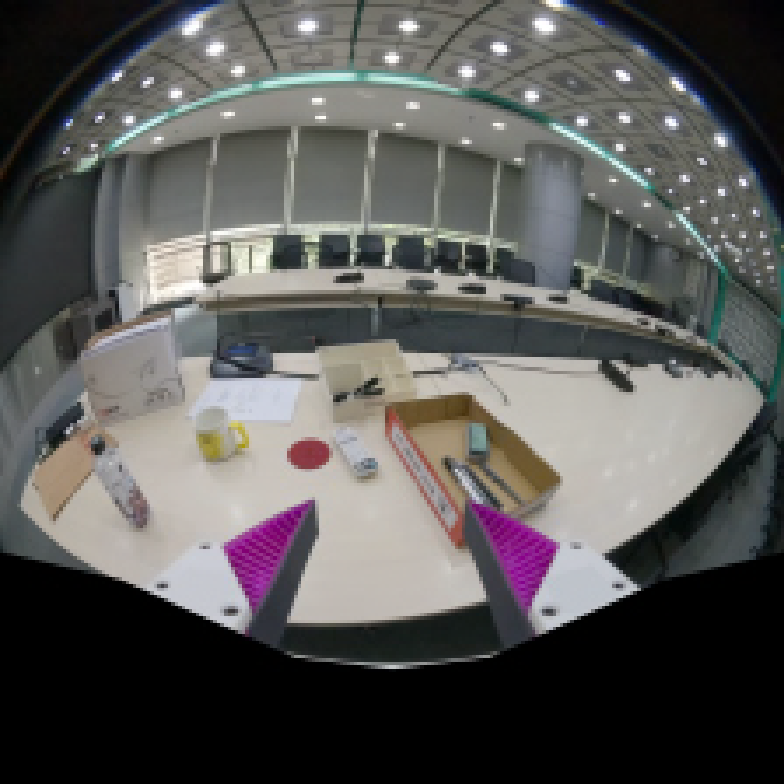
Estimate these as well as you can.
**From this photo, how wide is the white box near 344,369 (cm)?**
22.7 centimeters

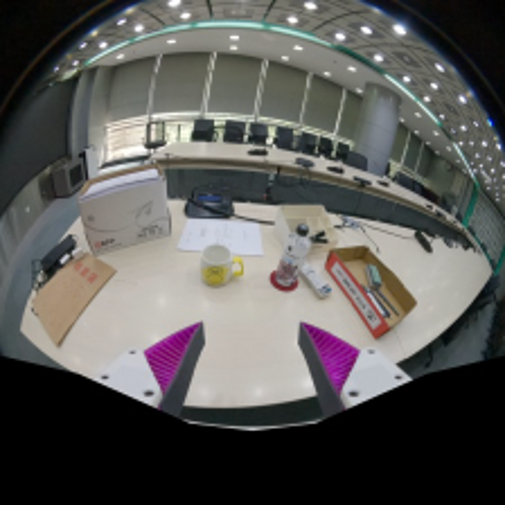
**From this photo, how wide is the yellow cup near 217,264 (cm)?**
10.5 centimeters

